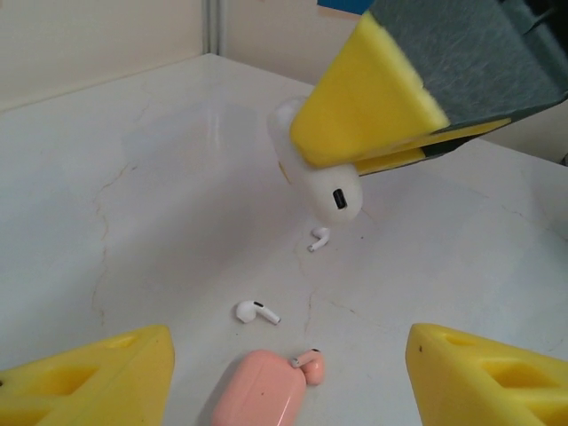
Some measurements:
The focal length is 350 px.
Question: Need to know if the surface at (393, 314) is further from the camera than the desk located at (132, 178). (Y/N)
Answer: N.

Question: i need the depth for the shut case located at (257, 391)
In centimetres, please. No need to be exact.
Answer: 20 centimetres.

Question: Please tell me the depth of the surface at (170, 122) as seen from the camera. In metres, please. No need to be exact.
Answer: 0.49 metres.

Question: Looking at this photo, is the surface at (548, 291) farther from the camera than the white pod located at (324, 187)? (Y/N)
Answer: Y.

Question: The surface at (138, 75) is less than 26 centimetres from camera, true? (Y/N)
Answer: N.

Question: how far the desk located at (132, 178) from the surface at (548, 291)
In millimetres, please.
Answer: 431 millimetres.

